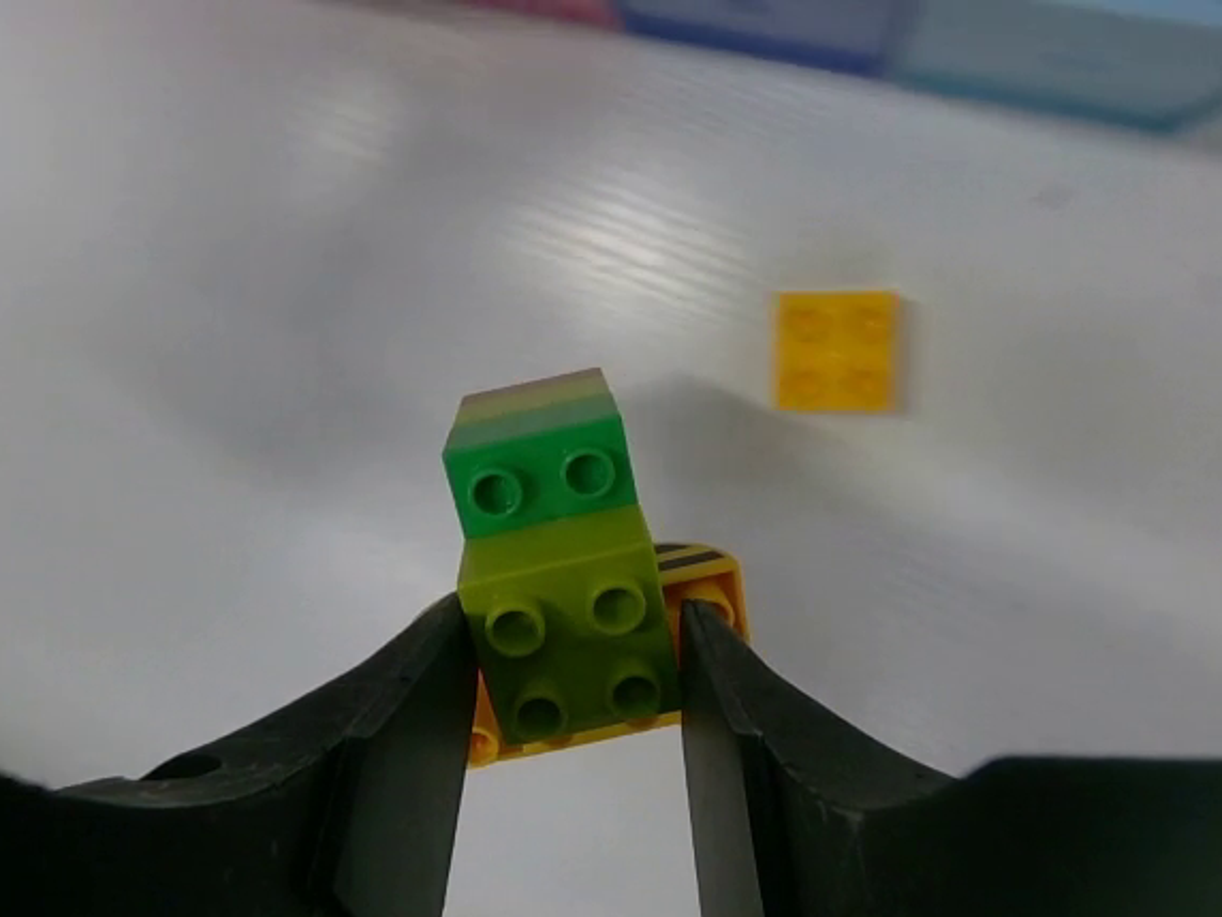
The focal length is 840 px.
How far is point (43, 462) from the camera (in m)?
0.306
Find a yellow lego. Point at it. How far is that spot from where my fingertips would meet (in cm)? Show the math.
Where the fingertips would meet: at (577, 615), depth ≈ 14.9 cm
Yellow lego: at (836, 336), depth ≈ 22.2 cm
Ahead = object depth - fingertip depth = 22.2 - 14.9 = 7.3 cm
Right of the fingertips ≈ 6.6 cm
Down from the fingertips ≈ -6.4 cm
Total distance = √(ahead² + right² + down²) = √(7.3² + 6.6² + (-6.4)²) = 11.7 cm
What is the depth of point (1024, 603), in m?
0.243
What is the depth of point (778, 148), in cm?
23.1
